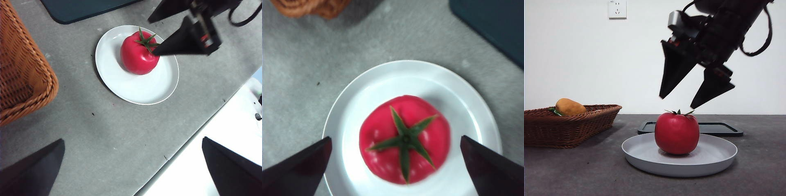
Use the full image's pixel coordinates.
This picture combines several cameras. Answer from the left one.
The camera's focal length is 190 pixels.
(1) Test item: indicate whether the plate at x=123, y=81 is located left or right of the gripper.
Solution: left
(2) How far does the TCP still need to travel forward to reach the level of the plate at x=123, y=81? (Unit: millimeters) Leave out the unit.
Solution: 261
